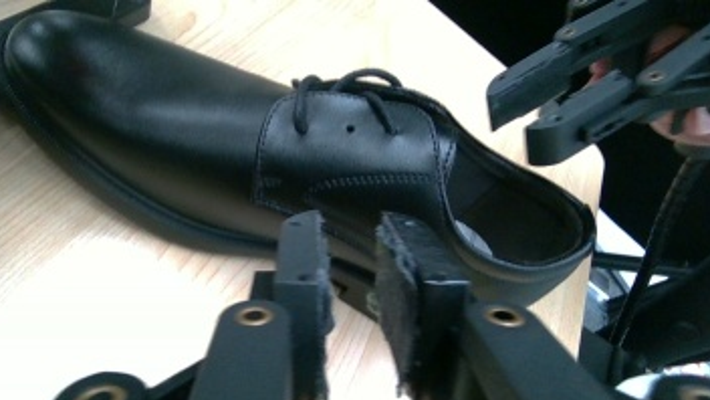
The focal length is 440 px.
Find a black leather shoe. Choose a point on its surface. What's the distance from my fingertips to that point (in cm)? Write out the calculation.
Where the fingertips would meet: at (346, 267), depth: about 11.2 cm
Black leather shoe: at (216, 150), depth: about 17.7 cm
Forward = object depth - fingertip depth = 17.7 - 11.2 = 6.5 cm
Right of the fingertips: about -4.6 cm
Down from the fingertips: about -4.3 cm
Straight-line distance = sqrt(forward^2 + right^2 + down^2) = sqrt(6.5^2 + (-4.6)^2 + (-4.3)^2) = 9.0 cm
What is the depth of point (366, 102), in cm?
17.3
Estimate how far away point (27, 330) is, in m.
0.17
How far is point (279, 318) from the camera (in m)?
0.07
